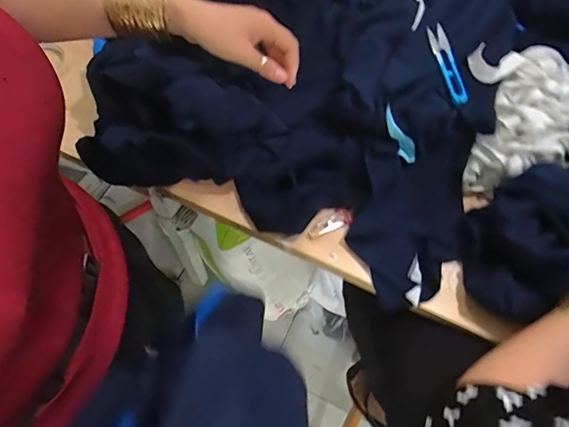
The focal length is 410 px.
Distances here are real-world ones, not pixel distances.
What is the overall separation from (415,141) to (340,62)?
0.509ft

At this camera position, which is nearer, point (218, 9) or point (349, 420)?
point (218, 9)

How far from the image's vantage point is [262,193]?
59.1 cm

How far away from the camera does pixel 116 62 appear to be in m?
0.57

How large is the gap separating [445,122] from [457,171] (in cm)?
7.3

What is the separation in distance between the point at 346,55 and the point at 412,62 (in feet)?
0.30

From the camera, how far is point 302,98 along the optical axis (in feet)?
1.99

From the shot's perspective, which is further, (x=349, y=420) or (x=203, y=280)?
(x=203, y=280)

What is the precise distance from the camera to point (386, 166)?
22.46 inches

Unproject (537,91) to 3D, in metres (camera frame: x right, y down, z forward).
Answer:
(0.348, -0.168, 0.561)

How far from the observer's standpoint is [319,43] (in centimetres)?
60.4

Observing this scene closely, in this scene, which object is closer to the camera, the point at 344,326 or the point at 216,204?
the point at 216,204

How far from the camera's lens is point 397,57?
573 mm

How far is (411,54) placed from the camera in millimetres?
569

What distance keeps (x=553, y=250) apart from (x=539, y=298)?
64 millimetres

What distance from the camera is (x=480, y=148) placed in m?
0.59

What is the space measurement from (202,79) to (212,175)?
0.16 meters

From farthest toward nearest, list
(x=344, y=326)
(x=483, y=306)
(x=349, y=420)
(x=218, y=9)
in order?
(x=344, y=326), (x=349, y=420), (x=483, y=306), (x=218, y=9)

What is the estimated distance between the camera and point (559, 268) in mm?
499

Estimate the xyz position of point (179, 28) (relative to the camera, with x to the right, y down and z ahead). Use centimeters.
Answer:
(-10.6, -18.6, 40.9)

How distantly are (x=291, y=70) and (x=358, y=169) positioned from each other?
189 millimetres

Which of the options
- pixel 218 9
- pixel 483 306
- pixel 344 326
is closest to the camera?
pixel 218 9

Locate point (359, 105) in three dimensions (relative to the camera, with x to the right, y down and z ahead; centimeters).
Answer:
(10.0, -14.5, 54.6)
